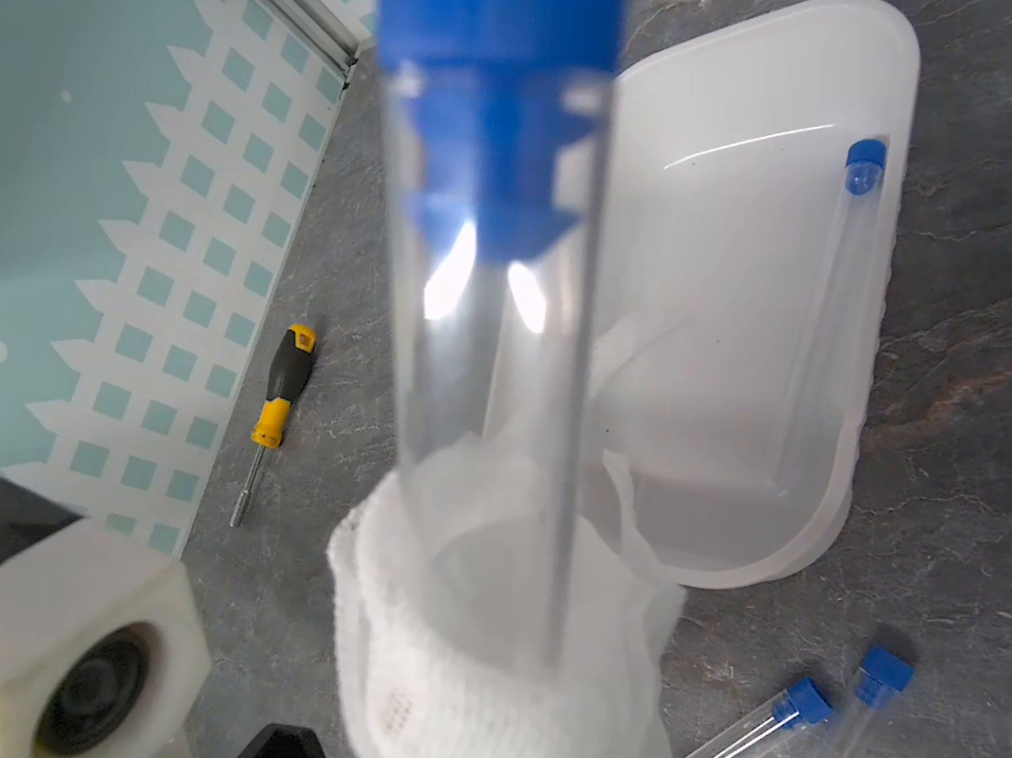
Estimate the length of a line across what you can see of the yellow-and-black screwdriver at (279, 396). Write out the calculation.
Physical span: about 18.4 cm
Opposite edges: (231, 527), (306, 326)
Span in the image = sqrt((306 - 231)^2 + (527 - 326)^2) = 215 px
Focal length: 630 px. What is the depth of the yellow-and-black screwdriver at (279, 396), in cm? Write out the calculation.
Distance = focal length * physical span / span in the image = 630 * 18.4 / 215 = 53.9 cm
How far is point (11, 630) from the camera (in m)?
0.080
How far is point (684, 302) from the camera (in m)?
0.348
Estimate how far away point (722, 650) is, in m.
0.289
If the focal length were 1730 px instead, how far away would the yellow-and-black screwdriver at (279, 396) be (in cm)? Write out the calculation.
Distance = focal length * physical span / span in the image = 1730 * 18.4 / 215 = 148.1 cm
